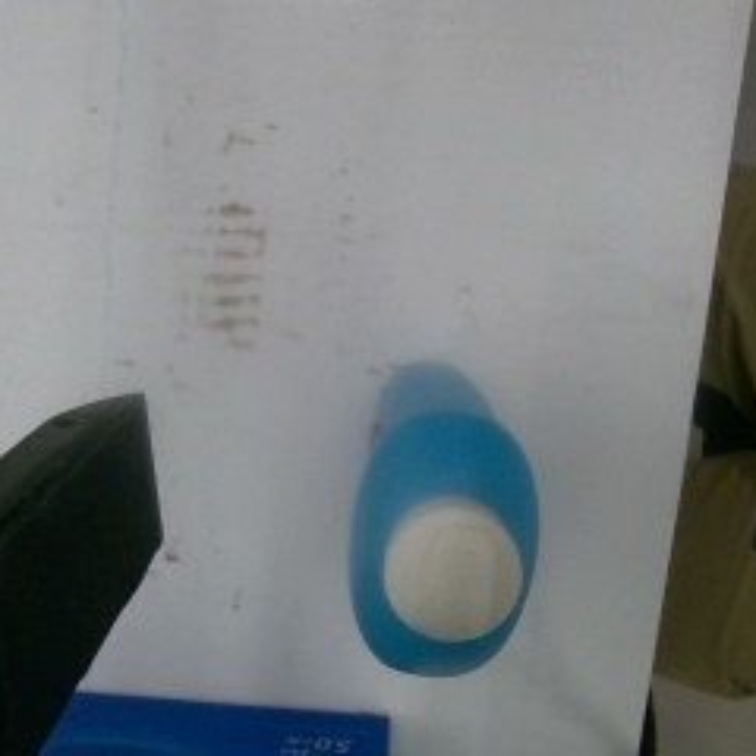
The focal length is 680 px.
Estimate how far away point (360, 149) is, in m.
0.333
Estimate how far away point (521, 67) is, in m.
0.328
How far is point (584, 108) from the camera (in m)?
0.330
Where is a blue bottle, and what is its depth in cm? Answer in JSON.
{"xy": [445, 527], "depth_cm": 15.7}
